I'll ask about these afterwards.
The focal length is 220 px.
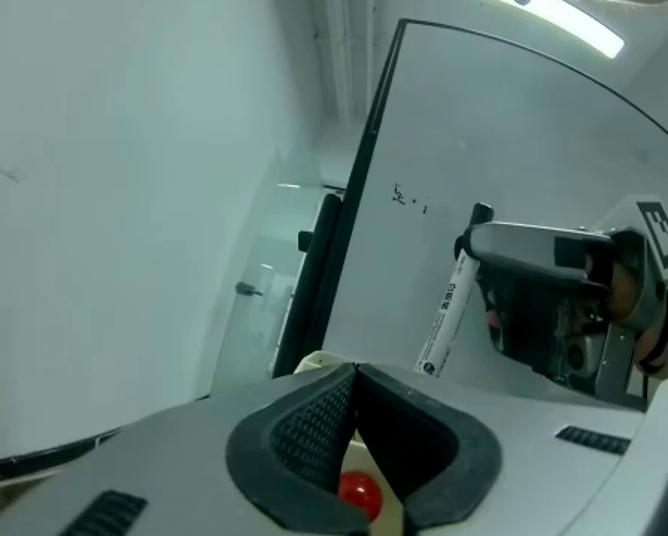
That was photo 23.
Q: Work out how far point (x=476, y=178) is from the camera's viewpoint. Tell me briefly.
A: Maybe 9.8 inches.
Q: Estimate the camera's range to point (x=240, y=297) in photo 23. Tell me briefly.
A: 70.7 inches, roughly.
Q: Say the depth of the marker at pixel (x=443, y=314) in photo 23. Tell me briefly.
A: Close to 5.4 inches.
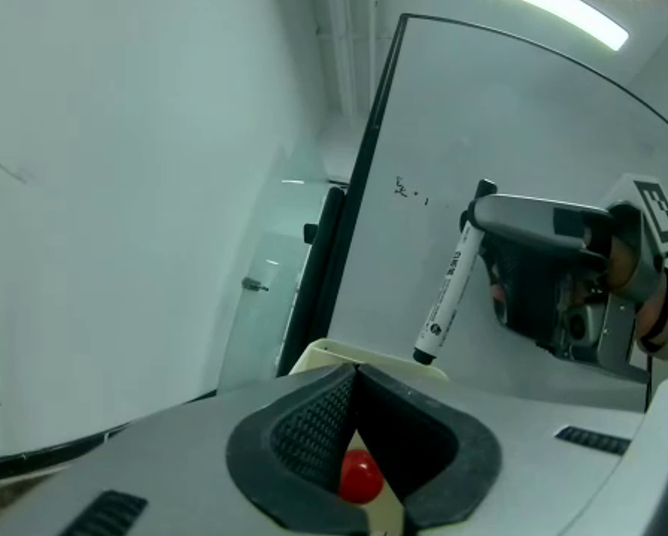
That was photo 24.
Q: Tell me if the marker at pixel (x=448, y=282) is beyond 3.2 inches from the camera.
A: Yes.
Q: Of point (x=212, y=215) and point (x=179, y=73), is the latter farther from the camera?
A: No.
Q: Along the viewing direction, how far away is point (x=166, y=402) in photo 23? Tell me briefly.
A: Around 48.8 inches.
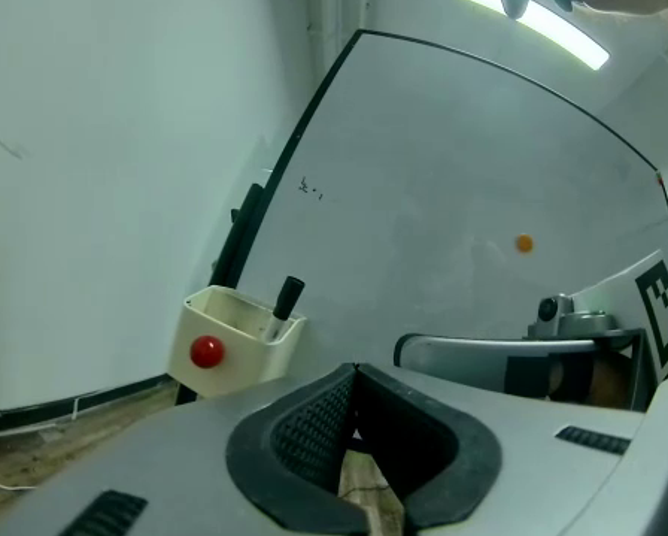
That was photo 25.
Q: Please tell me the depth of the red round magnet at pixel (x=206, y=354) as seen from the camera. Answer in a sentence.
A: It's about 7.8 inches away.
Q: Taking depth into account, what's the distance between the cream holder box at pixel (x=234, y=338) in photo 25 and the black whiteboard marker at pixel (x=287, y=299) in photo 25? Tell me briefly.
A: Best guess: 2.7 inches.
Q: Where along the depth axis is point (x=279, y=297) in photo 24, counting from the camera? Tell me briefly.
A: About 84.7 inches.
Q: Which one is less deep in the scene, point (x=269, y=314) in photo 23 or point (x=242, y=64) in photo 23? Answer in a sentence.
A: The nearer one is point (x=242, y=64) in photo 23.
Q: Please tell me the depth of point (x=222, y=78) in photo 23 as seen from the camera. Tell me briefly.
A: 39.7 inches or so.
